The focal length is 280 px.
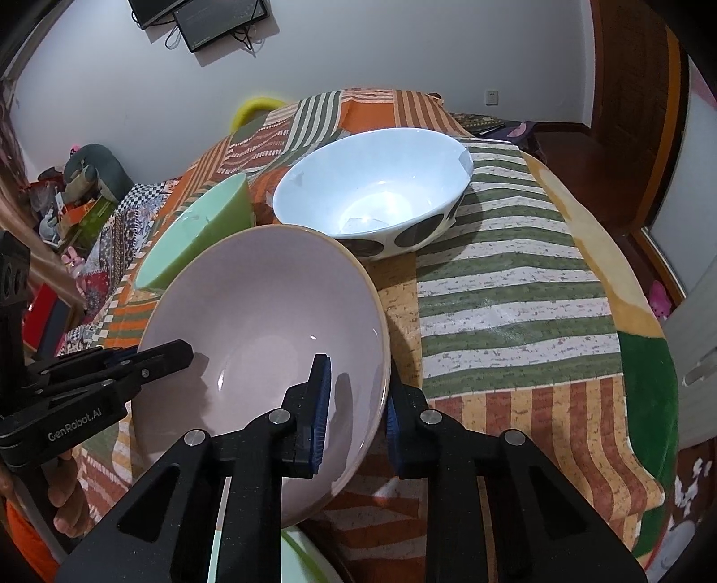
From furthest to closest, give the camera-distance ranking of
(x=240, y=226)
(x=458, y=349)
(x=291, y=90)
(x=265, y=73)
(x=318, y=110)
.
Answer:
(x=291, y=90)
(x=265, y=73)
(x=318, y=110)
(x=240, y=226)
(x=458, y=349)

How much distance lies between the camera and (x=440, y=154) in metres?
0.184

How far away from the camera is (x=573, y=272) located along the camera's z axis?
136mm

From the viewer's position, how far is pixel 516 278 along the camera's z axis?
0.144m

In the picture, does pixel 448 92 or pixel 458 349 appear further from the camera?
pixel 448 92

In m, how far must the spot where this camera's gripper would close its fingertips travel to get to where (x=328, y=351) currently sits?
0.020

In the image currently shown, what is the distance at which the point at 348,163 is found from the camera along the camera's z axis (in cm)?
22.6

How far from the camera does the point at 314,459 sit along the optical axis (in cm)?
6.7

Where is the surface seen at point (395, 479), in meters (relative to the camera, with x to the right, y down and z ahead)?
(0.021, 0.084, 0.108)

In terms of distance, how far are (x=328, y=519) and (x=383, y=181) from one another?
24.9 centimetres

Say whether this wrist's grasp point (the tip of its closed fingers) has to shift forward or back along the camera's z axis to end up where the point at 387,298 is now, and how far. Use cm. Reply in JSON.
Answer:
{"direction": "forward", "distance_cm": 4.2}

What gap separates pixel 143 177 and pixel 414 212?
1.797 m

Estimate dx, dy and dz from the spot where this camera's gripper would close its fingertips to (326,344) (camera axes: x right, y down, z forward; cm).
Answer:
(-1.4, -1.2, 1.4)

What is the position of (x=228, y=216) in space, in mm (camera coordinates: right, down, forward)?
(-89, -60, 183)

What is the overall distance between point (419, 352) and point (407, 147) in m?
0.171

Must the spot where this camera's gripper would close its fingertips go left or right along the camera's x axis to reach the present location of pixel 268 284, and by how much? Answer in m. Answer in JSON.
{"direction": "left", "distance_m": 0.051}

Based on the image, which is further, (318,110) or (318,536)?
(318,110)

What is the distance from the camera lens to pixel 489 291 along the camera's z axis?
0.478ft

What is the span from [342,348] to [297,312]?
0.041 m

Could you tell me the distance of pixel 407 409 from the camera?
83mm

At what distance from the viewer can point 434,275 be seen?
0.543 feet

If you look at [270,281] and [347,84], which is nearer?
[270,281]

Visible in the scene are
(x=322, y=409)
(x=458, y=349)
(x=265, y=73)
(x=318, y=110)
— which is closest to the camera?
(x=322, y=409)

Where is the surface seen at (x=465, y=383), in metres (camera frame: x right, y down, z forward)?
(0.055, 0.041, 0.121)

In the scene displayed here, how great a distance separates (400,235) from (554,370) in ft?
0.361

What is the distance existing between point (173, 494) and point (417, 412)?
75 millimetres

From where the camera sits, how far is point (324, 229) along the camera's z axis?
216 mm
